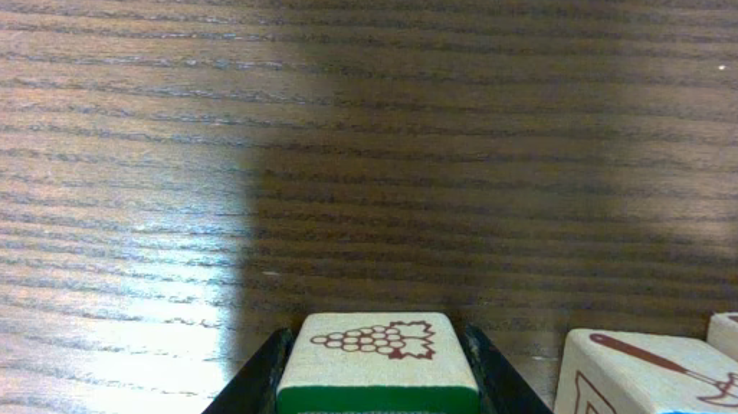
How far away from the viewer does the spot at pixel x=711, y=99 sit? Around 0.092 metres.
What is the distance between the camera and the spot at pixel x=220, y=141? Around 0.093 metres.
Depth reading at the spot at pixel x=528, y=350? Around 0.100 metres.
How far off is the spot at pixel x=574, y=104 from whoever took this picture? Around 0.092 metres.
